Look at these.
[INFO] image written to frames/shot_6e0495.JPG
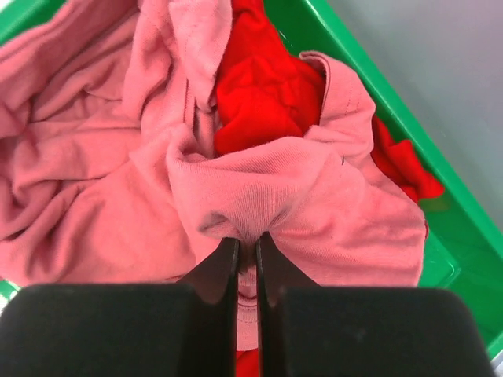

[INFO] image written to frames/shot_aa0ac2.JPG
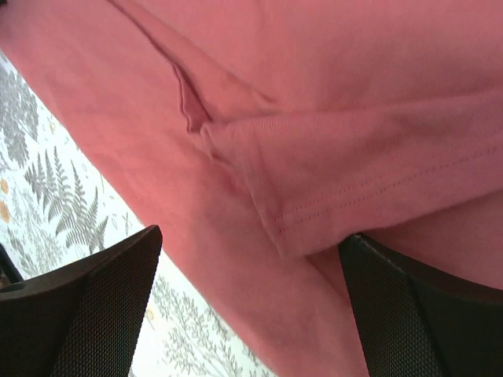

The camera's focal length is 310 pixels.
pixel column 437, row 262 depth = 13.2 centimeters
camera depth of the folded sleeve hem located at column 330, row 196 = 14.0 centimeters
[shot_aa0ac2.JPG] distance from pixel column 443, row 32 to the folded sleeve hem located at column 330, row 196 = 7.8 centimeters
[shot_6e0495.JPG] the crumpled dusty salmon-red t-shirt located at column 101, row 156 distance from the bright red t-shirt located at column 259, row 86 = 10.8 centimeters
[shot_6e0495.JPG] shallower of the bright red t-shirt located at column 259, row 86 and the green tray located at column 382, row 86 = the bright red t-shirt
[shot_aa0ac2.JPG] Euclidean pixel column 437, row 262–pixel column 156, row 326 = 22.2 centimeters
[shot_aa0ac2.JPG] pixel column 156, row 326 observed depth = 26.0 centimeters
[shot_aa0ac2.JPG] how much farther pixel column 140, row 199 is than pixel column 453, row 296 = 15.6 centimeters
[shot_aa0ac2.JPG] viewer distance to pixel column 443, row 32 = 11.9 centimeters
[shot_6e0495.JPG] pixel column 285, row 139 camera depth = 14.1 centimeters
